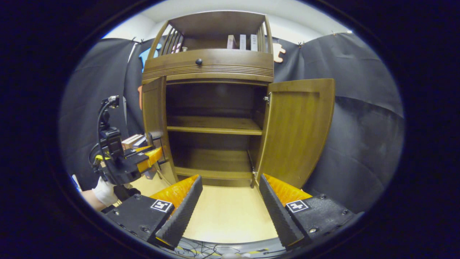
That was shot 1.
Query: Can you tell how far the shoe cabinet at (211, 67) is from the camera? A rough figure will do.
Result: Roughly 15in
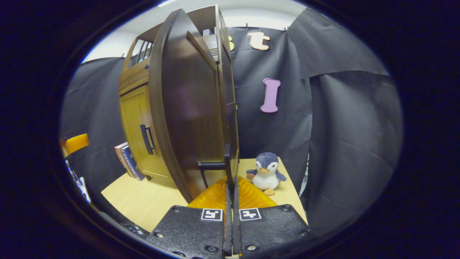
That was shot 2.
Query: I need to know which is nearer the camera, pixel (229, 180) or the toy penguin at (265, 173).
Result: Pixel (229, 180)
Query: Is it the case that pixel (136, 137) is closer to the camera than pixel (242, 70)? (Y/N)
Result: Y
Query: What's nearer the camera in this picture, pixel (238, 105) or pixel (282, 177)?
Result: Pixel (282, 177)
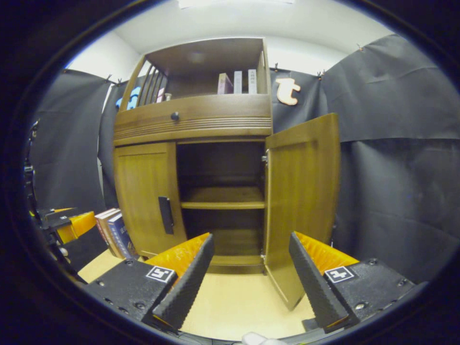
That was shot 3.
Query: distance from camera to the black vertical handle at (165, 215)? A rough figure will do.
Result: Roughly 17in
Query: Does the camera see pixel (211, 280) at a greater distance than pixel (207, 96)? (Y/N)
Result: Y
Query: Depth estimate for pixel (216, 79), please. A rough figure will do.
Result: Roughly 32in
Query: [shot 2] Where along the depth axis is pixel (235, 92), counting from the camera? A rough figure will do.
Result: Roughly 32in
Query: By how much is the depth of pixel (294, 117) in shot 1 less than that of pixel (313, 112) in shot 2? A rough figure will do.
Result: 19in
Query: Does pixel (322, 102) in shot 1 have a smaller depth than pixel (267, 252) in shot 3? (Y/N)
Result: Y
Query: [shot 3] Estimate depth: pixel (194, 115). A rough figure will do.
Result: Roughly 17in
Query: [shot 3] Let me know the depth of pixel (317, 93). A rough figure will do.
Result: Roughly 38in
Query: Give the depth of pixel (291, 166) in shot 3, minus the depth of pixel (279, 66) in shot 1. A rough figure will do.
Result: -24in
